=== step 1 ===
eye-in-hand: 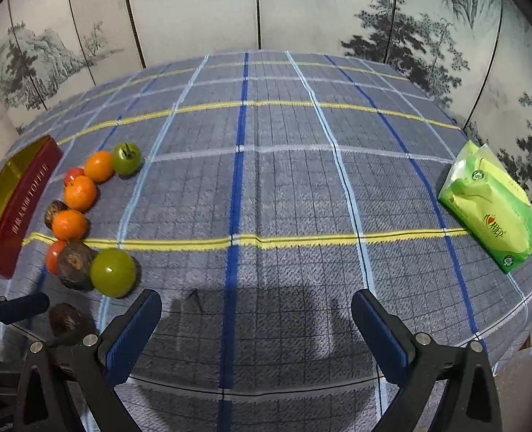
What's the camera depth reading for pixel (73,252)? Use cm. 12.9 cm
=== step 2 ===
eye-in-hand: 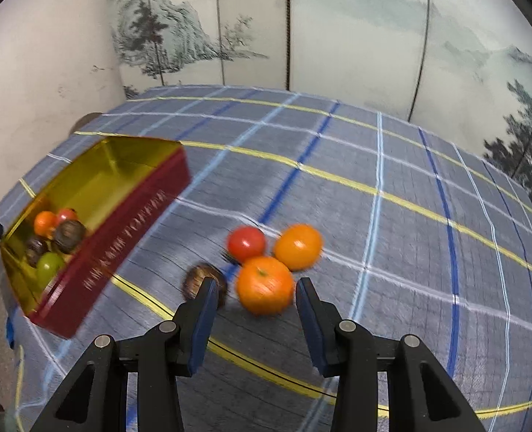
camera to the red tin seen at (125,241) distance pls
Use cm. 17.3 cm
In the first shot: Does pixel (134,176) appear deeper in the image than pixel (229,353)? Yes
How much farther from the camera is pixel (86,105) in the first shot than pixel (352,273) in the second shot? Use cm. 20.4 cm
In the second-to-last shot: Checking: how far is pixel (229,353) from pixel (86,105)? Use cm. 61.1 cm
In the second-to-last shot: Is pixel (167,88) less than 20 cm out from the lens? No
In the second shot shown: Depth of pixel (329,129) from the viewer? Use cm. 35.8 cm
